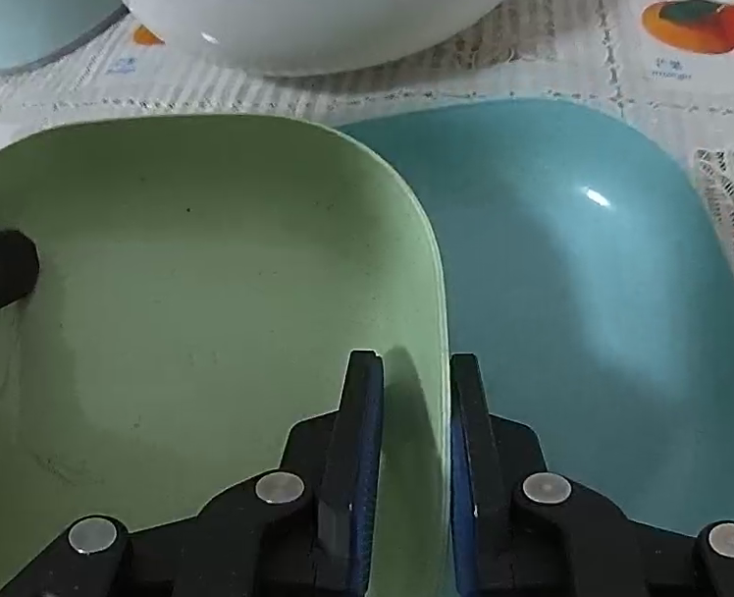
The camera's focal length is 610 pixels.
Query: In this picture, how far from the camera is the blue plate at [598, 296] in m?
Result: 0.161
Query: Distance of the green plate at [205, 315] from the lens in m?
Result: 0.149
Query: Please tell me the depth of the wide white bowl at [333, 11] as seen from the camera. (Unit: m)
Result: 0.167
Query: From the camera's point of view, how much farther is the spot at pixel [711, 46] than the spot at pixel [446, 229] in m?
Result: 0.032
